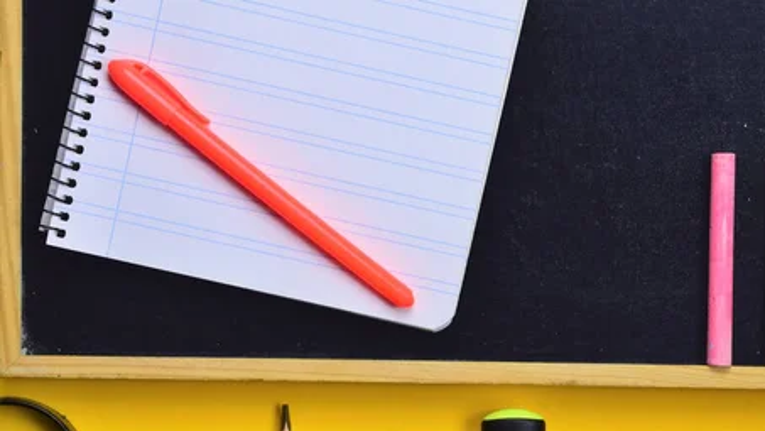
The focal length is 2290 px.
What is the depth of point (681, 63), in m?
0.873
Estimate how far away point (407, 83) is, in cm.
85.9
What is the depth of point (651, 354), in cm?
87.5
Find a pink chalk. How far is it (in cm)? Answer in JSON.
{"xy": [721, 259], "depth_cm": 86.8}
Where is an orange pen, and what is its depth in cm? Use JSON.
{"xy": [250, 174], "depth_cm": 85.0}
